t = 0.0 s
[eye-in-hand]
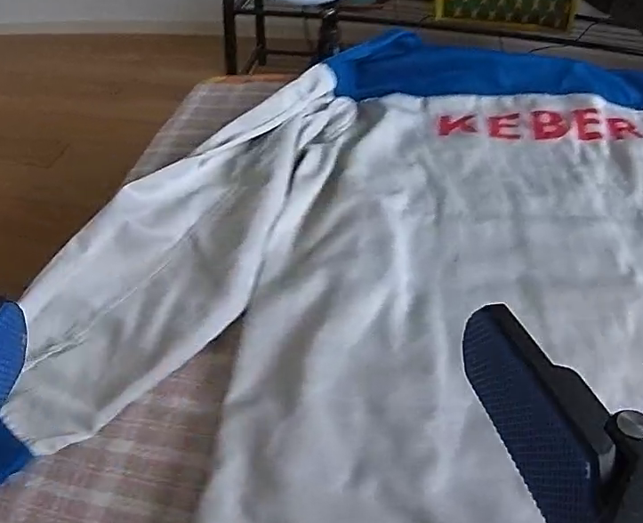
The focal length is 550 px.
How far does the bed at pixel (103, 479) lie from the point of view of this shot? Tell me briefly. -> The bed at pixel (103, 479) sits 29.1 cm from the camera.
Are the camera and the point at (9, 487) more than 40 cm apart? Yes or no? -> No.
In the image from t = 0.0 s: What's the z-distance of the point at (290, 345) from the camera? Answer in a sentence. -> In camera coordinates, the point at (290, 345) has a depth of 35.2 cm.
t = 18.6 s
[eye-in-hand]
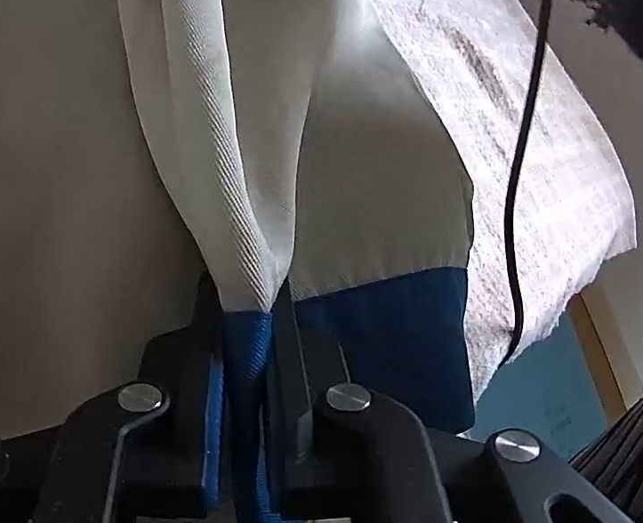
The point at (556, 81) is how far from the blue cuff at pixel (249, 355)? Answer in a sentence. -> Between the blue cuff at pixel (249, 355) and the point at (556, 81), the distance is 47.7 cm.
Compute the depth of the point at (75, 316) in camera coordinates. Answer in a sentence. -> The distance from the camera to the point at (75, 316) is 11.6 cm.
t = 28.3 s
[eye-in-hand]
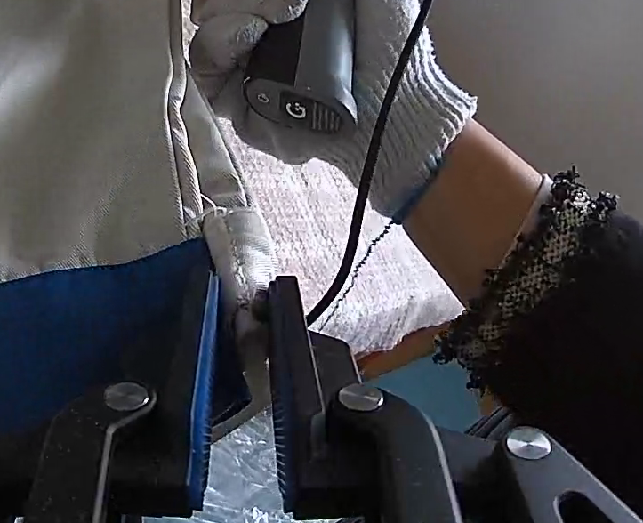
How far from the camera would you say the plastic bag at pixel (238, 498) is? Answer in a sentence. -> Looking through the camera, the plastic bag at pixel (238, 498) is about 55.4 cm away.
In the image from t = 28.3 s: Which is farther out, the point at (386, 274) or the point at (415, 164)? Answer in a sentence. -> Of the point at (386, 274) and the point at (415, 164), the one sitting further away is the point at (386, 274).
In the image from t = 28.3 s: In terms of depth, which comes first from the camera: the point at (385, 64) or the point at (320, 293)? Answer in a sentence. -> Looking at the point at (385, 64) and the point at (320, 293), the camera sits closer to the point at (385, 64).
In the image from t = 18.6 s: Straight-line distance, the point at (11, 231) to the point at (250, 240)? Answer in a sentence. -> A string stretched from the point at (11, 231) to the point at (250, 240) would measure 5.6 cm.
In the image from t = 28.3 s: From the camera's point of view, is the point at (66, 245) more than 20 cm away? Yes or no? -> No.
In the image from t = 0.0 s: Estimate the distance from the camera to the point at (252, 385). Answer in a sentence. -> In camera coordinates, the point at (252, 385) has a depth of 34.0 cm.
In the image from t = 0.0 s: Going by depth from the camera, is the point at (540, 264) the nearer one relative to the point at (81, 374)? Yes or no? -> No.
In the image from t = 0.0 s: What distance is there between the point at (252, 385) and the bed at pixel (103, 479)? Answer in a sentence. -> The bed at pixel (103, 479) lies at a distance from the point at (252, 385) of about 11.0 cm.
